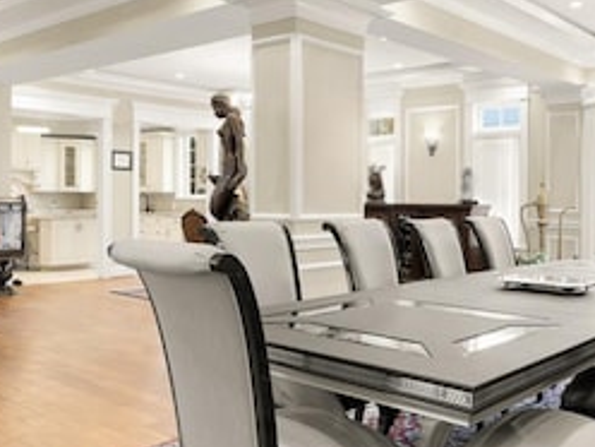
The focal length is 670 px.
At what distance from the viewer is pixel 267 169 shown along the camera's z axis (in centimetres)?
497

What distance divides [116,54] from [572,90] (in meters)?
5.20

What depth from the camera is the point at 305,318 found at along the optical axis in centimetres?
227

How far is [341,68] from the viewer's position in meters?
5.02

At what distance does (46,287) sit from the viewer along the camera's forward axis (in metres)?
9.09

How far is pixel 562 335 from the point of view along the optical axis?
1.94 metres

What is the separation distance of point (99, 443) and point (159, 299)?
6.16 feet

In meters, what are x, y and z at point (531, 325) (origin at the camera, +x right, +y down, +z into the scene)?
(0.78, 0.34, 2.11)

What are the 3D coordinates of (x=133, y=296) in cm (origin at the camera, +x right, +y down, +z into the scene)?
(-184, 85, 805)

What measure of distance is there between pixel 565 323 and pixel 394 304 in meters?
0.67

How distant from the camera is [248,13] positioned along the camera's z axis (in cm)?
524

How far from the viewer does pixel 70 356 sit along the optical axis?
5093mm

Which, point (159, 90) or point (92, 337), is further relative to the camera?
point (159, 90)

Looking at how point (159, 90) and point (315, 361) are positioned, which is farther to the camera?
point (159, 90)

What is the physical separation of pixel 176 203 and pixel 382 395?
36.4 ft

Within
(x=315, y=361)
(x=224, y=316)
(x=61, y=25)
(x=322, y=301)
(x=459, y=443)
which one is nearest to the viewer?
(x=224, y=316)

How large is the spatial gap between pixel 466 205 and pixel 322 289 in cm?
256

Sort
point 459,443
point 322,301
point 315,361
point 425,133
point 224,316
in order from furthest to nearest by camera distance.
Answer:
1. point 425,133
2. point 459,443
3. point 322,301
4. point 315,361
5. point 224,316

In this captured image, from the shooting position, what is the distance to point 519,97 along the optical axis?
8.64 m

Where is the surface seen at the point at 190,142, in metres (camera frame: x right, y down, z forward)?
(-1.81, -1.43, 12.26)

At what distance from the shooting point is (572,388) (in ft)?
7.98

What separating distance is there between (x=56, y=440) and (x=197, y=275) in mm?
2256

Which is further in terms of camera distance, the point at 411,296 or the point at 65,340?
the point at 65,340
